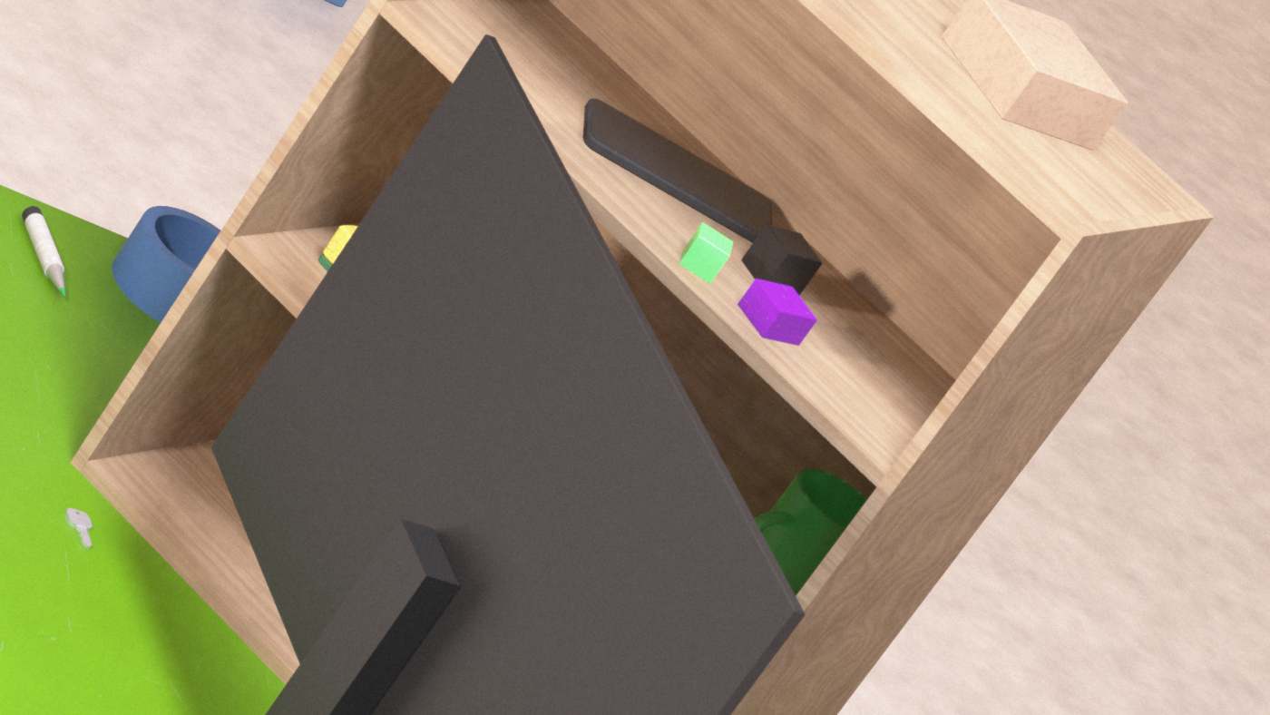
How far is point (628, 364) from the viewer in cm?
275.6

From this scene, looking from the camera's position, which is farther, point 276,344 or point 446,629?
point 276,344

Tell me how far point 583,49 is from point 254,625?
460mm

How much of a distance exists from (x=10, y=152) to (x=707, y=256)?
2.186 metres

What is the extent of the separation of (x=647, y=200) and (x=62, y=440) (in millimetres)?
490

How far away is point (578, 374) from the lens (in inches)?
110.03

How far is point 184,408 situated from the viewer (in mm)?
3330

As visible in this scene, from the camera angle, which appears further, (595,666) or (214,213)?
(214,213)

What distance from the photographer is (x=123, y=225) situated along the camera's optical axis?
5.102 meters

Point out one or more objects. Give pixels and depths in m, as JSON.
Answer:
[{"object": "block", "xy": [706, 252], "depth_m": 3.031}, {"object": "cube", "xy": [782, 258], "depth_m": 3.070}]

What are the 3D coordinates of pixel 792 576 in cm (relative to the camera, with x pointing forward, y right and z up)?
(310.5, 10.5, -14.6)

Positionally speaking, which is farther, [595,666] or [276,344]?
[276,344]

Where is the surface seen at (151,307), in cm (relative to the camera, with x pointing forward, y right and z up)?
(352.3, -36.5, 3.8)

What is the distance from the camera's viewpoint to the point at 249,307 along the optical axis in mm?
3290

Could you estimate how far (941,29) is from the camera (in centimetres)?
303.4

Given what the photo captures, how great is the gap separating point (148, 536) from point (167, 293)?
1.037ft

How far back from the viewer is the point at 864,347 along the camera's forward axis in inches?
122.08

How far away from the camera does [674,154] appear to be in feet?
10.369
